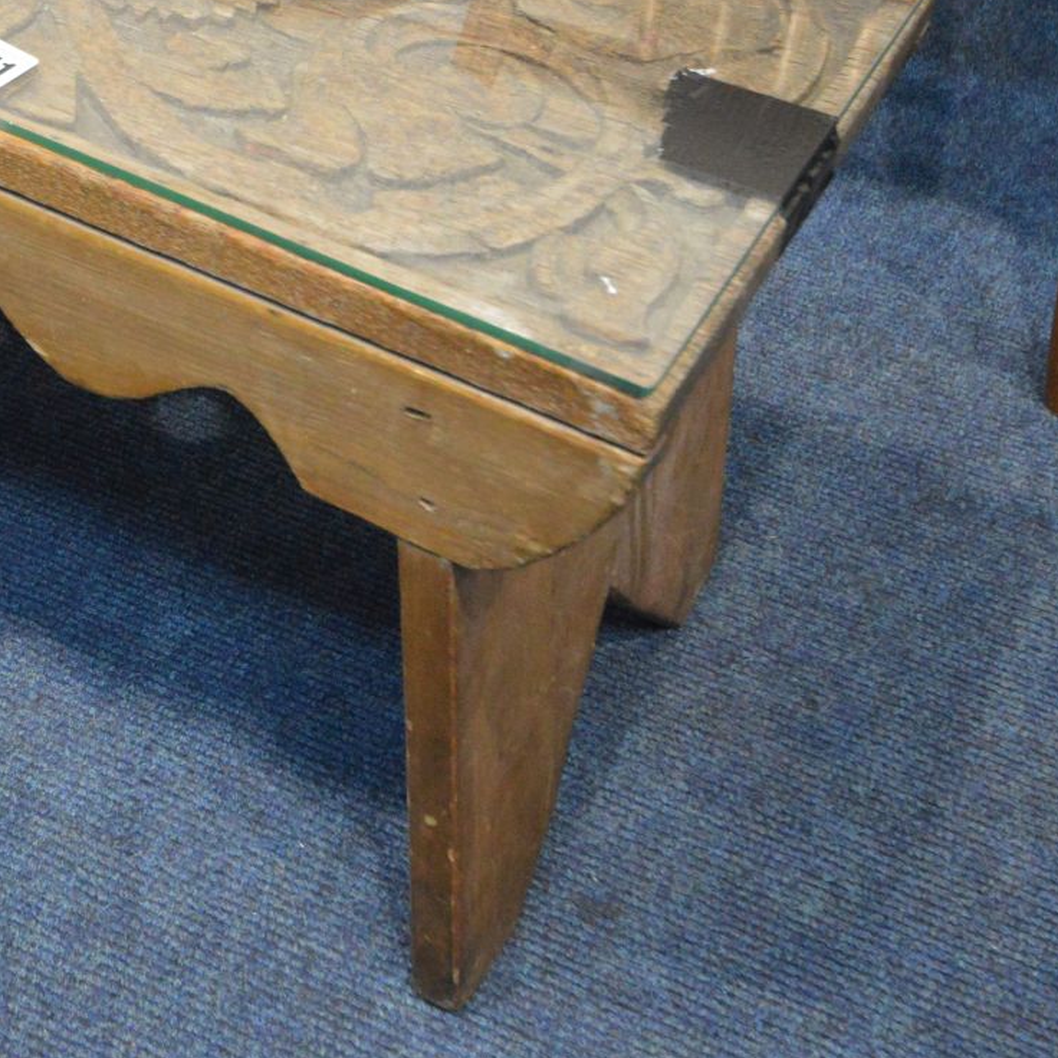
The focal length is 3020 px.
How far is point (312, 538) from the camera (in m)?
1.101
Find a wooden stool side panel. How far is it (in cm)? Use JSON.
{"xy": [71, 289], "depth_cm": 87.3}
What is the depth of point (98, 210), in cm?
84.8
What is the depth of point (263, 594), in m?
1.077
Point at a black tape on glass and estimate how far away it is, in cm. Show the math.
Position in the image: (748, 143)
Endpoints: (667, 105), (828, 176)
Apparent size = sqrt((828 - 667)**2 + (176 - 105)**2) = 176 px
Actual size ~ 5.0 cm
Depth = focal length * actual size / apparent size = 3020 * 5.0 / 176 = 85.8 cm
